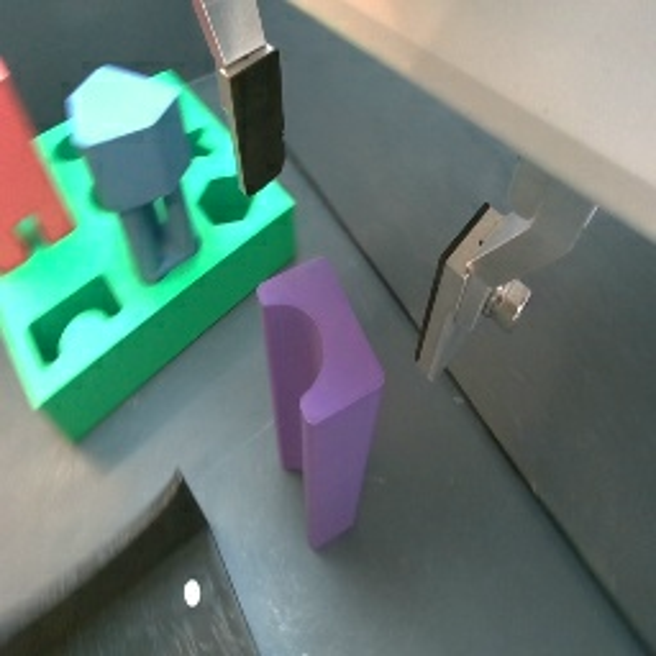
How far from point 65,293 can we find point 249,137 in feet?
0.802

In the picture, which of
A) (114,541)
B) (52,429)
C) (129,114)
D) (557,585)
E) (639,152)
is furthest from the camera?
(52,429)

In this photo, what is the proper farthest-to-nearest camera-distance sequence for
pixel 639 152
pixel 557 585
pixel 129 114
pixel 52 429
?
pixel 52 429
pixel 557 585
pixel 129 114
pixel 639 152

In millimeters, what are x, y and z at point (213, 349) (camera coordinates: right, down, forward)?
(-92, 14, 347)

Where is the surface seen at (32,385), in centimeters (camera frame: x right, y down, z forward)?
(-19.9, 3.0, 27.3)

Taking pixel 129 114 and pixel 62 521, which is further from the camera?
pixel 62 521

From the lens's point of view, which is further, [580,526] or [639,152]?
[580,526]

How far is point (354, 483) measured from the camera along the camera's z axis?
227 mm

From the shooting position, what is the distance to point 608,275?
26.5 centimetres

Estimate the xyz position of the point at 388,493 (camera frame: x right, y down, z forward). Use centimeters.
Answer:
(5.0, 9.1, 29.4)

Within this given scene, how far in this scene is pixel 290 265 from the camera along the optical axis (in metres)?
0.392

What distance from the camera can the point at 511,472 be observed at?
0.302m

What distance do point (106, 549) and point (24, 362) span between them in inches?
5.21

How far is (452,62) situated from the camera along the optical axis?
76 mm

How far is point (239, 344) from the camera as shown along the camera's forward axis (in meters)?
0.350

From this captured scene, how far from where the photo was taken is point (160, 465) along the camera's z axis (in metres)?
0.301

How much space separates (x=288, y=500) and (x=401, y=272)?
17.9 cm

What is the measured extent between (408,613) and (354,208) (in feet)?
0.884

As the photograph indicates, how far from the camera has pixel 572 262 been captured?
0.278 metres

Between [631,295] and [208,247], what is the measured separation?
0.306 m

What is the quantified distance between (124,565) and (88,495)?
7.9 cm

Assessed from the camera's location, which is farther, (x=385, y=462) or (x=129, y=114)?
(x=385, y=462)

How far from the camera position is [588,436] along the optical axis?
10.57 inches
